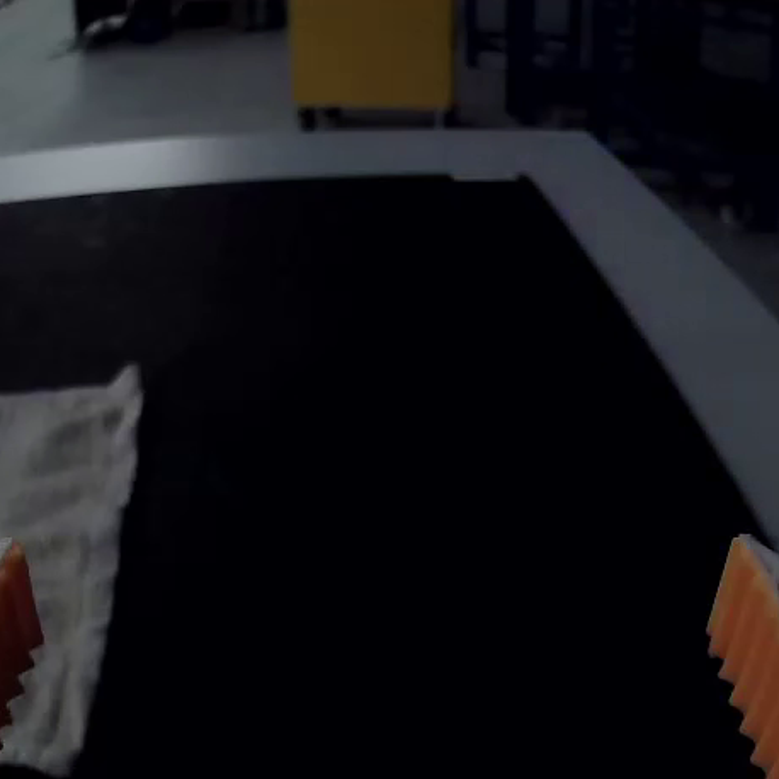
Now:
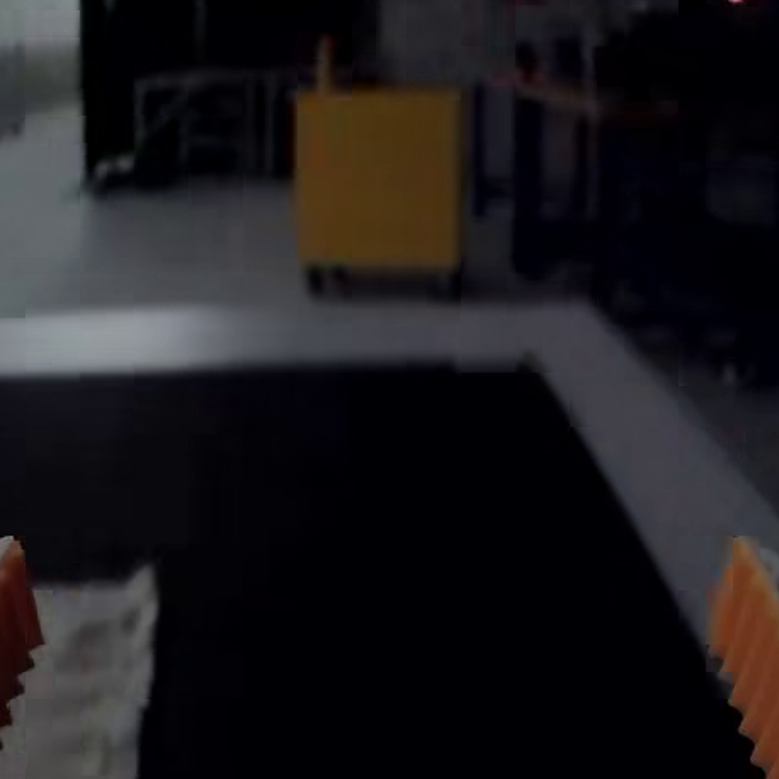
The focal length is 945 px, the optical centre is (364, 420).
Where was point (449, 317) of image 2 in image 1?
[443, 136]
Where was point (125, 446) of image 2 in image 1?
[112, 258]
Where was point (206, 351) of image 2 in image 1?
[197, 170]
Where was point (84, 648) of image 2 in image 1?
[65, 448]
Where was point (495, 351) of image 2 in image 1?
[490, 166]
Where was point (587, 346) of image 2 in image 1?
[583, 164]
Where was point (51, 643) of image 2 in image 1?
[32, 445]
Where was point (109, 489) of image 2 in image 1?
[96, 297]
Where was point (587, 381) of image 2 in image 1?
[584, 195]
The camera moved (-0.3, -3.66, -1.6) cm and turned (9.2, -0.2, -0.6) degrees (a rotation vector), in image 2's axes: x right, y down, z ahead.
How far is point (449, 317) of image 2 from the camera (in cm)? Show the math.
Same point in image 1: (443, 136)
Lens distortion: too large to triangulate
Estimated depth ≈ 114.6 cm
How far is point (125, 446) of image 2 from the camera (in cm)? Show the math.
Same point in image 1: (112, 258)
Lens distortion: too large to triangulate
Estimated depth ≈ 75.9 cm
